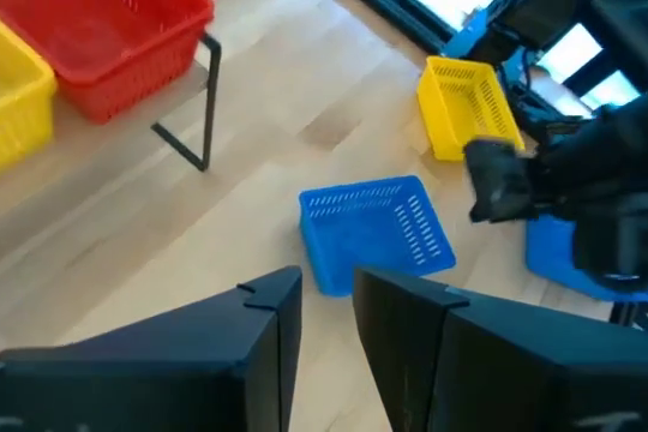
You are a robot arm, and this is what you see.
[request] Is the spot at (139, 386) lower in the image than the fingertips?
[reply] Yes.
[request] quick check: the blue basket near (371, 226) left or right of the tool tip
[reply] Right.
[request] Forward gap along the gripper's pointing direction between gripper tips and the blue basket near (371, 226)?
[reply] 35.5 centimetres.
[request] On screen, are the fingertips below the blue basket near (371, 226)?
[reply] Yes.
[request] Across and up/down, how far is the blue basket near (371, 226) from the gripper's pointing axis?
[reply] Right: 9.3 centimetres, down: 11.7 centimetres.
